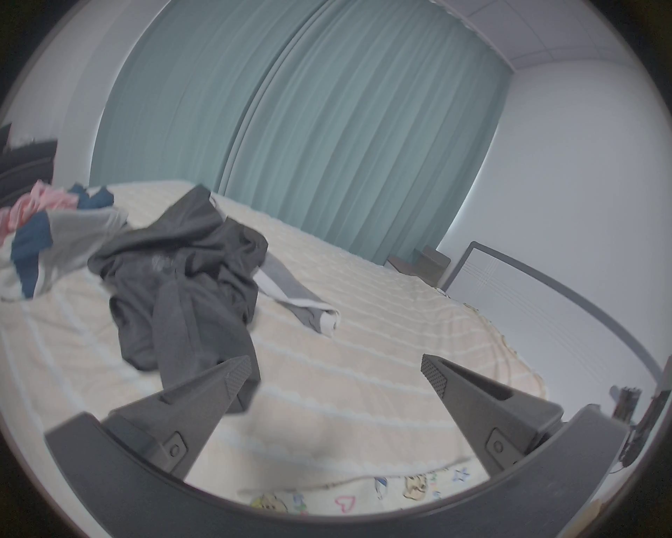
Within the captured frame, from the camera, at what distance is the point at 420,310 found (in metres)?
0.686

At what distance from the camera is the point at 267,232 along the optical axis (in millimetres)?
749

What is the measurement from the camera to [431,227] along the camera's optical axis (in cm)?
142.0

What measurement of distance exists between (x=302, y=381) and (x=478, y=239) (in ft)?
4.506

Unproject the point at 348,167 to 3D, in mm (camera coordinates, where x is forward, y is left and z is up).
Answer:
(1126, -87, 678)

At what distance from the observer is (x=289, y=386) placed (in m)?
0.227

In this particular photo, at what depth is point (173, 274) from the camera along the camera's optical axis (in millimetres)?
156

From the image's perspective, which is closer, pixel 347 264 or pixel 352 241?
pixel 347 264

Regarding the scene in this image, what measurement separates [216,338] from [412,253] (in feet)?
5.271

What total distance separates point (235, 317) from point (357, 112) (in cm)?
136.6

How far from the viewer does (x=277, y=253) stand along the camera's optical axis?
0.611 m

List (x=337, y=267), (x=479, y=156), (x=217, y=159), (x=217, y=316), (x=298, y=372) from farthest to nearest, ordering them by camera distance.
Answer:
(x=479, y=156)
(x=217, y=159)
(x=337, y=267)
(x=298, y=372)
(x=217, y=316)

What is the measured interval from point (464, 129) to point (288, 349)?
186.9cm

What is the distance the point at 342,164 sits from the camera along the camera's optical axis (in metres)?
1.114

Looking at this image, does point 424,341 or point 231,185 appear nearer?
point 424,341

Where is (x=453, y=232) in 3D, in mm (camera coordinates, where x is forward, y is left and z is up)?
(1333, -980, 301)

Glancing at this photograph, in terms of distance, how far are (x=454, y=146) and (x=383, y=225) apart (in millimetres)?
904

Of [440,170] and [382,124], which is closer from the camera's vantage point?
[382,124]

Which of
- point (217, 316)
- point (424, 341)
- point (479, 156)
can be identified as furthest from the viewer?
point (479, 156)

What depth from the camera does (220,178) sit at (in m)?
1.008

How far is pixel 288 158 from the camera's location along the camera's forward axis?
1.055 metres

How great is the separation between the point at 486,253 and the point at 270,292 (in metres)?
1.260

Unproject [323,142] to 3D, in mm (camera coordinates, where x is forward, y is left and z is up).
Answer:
(1034, 78, 825)
